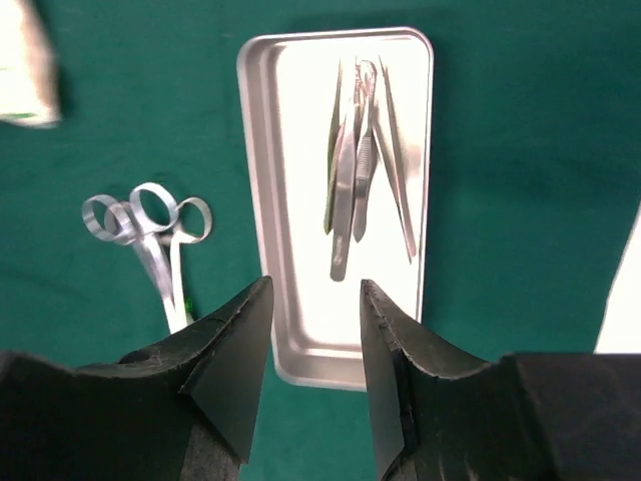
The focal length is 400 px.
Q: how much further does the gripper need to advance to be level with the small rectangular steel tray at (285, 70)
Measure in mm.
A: About 120 millimeters
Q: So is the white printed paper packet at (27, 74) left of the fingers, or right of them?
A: Left
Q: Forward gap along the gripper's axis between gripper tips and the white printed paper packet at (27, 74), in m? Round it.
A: About 0.13 meters
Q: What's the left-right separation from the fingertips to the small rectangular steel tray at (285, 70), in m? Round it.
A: Left: 0.02 meters
